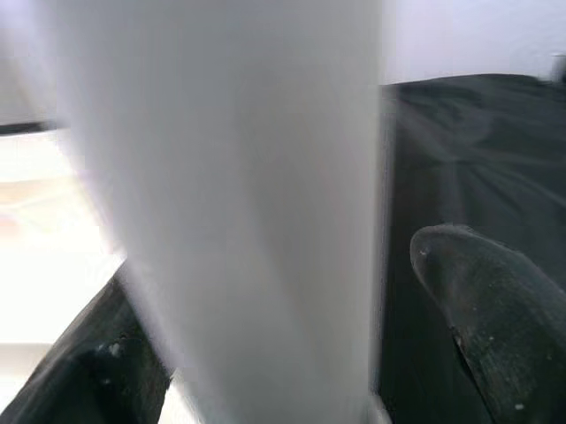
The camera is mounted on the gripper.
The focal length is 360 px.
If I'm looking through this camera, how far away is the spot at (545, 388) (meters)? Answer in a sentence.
The spot at (545, 388) sits 0.060 meters from the camera.
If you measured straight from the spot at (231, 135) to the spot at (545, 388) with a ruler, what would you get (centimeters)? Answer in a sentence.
As the crow flies, the spot at (231, 135) to the spot at (545, 388) is 7.6 centimeters.
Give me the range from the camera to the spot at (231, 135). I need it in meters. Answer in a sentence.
The spot at (231, 135) lies at roughly 0.082 meters from the camera.
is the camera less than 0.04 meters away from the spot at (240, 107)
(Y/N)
N.
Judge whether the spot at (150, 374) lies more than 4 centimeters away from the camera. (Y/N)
Y.
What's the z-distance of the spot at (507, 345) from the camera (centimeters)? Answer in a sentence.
In this image, the depth of the spot at (507, 345) is roughly 6.3 centimeters.
